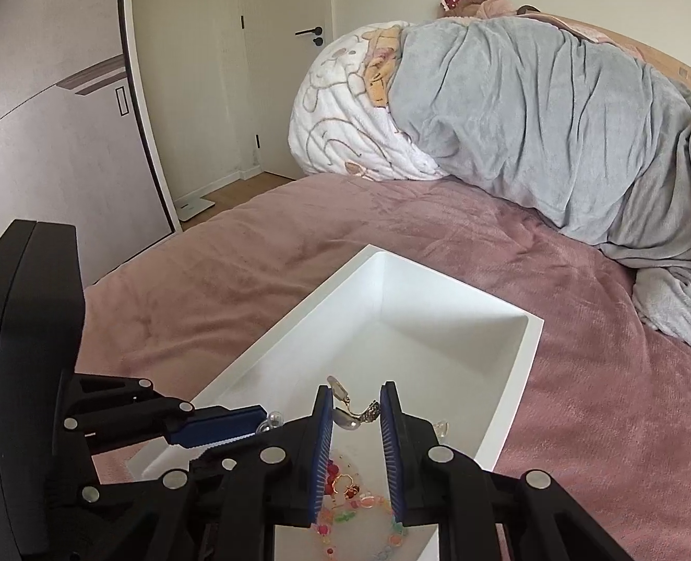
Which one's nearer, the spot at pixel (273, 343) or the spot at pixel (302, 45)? The spot at pixel (273, 343).
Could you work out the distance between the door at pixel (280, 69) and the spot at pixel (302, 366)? ~1949 millimeters.
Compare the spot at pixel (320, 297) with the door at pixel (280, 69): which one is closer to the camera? The spot at pixel (320, 297).
